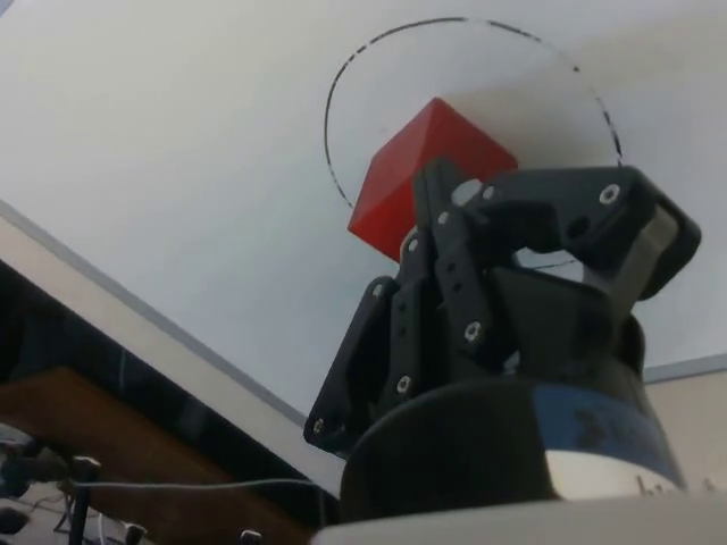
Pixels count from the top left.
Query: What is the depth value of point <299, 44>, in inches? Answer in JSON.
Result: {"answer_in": 11.5}
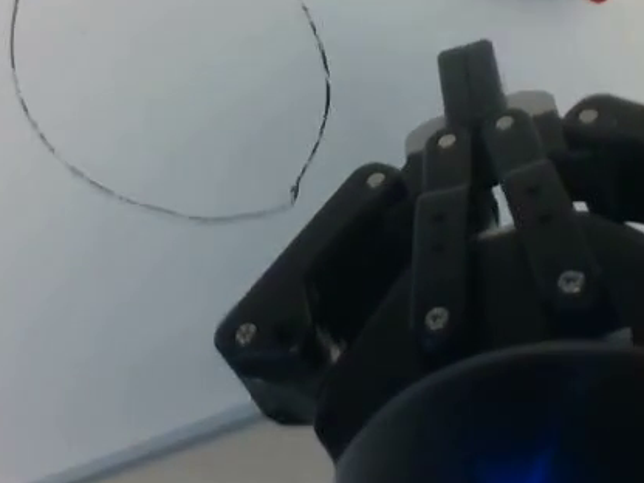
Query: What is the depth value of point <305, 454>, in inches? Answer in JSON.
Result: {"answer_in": 22.0}
